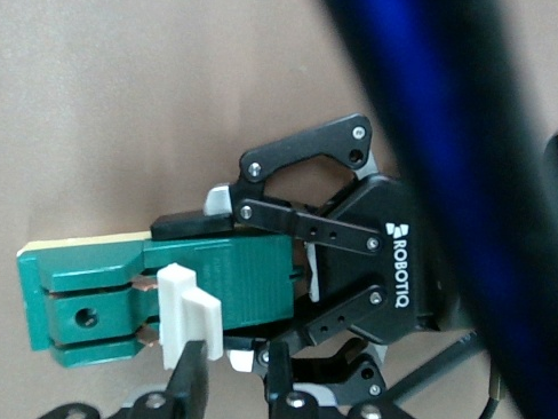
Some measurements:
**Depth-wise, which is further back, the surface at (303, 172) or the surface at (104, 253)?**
the surface at (303, 172)

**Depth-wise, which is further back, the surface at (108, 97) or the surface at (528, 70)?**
the surface at (528, 70)

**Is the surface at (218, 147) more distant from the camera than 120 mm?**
yep

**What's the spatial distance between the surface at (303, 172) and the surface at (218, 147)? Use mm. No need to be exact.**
45 mm

